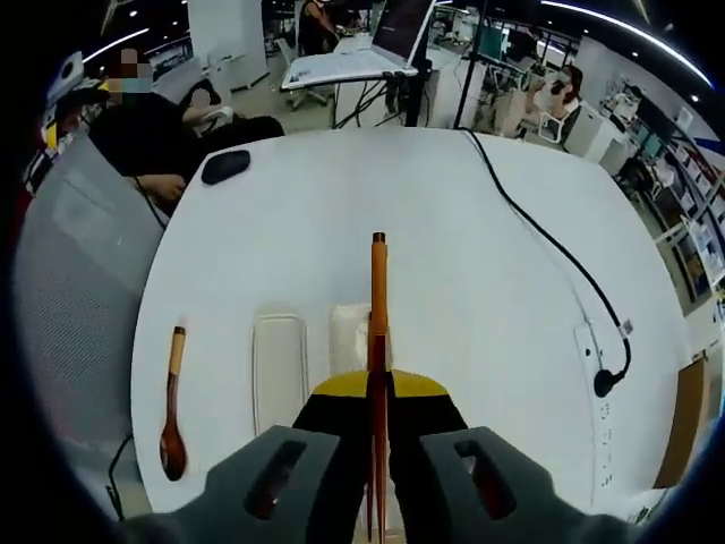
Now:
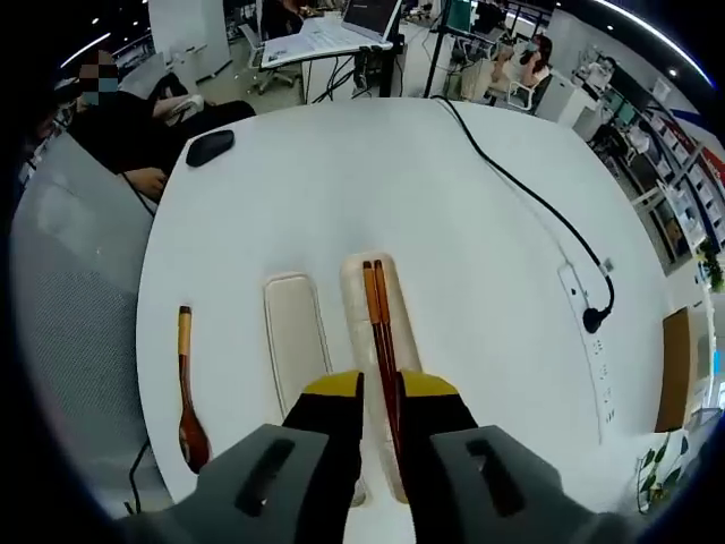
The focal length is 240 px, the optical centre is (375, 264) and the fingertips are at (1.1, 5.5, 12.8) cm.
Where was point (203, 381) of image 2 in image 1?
[189, 402]
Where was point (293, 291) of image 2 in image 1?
[282, 332]
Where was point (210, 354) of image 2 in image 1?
[198, 377]
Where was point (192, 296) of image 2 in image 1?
[187, 317]
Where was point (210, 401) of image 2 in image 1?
[192, 420]
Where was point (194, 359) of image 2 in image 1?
[182, 380]
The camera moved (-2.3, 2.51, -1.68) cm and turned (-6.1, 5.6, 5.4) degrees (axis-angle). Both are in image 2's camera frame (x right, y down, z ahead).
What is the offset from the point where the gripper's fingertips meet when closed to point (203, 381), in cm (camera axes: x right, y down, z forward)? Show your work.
In image 1: (189, 402)
Lens distortion: too large to triangulate
Depth ≈ 17.5 cm
Right of the camera ≈ -17.4 cm
Down from the camera ≈ 11.9 cm
From the fingertips = (right, down, depth) - fingertips = (-17.4, 11.9, 17.5) - (1.1, 5.5, 12.8) = (-18.5, 6.4, 4.7) cm
Between the fingers? no
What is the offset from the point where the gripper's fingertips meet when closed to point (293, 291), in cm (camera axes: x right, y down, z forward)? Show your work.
In image 1: (282, 332)
Lens distortion: too large to triangulate
Depth ≈ 22.6 cm
Right of the camera ≈ -8.0 cm
Down from the camera ≈ 2.7 cm
From the fingertips = (right, down, depth) - fingertips = (-8.0, 2.7, 22.6) - (1.1, 5.5, 12.8) = (-9.1, -2.8, 9.8) cm
Between the fingers? no
